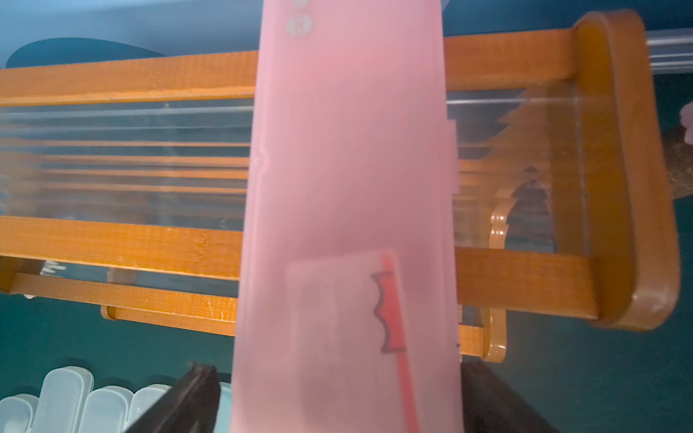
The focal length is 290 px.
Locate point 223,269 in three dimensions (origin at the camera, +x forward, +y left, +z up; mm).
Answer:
(120, 52, -21)

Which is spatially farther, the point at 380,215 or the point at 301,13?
the point at 301,13

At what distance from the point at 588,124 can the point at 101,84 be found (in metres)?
0.242

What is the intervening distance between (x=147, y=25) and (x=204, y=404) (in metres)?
0.471

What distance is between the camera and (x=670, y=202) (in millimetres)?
92

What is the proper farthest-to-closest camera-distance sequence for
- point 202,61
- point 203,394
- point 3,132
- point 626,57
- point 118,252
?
1. point 3,132
2. point 202,61
3. point 118,252
4. point 626,57
5. point 203,394

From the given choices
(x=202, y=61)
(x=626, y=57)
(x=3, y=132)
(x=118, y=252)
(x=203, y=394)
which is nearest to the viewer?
(x=203, y=394)

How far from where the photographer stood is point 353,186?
96 mm

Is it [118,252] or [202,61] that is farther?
[202,61]

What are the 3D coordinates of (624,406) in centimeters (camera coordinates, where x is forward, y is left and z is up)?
(33.7, -30.6, -19.7)

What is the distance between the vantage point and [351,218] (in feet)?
0.306

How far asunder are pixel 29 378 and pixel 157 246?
575mm

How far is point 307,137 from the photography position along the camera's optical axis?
0.333ft

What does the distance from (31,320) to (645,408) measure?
0.866m

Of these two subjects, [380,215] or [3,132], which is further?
[3,132]

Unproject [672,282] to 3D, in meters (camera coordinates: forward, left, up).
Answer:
(0.087, -0.091, -0.017)

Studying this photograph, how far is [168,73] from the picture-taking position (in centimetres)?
15.7

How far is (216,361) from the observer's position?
0.404m

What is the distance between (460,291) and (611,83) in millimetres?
83

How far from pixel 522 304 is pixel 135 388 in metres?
0.528

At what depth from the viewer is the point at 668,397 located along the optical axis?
335mm

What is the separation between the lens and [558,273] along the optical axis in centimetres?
10.2

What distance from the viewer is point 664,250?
89mm
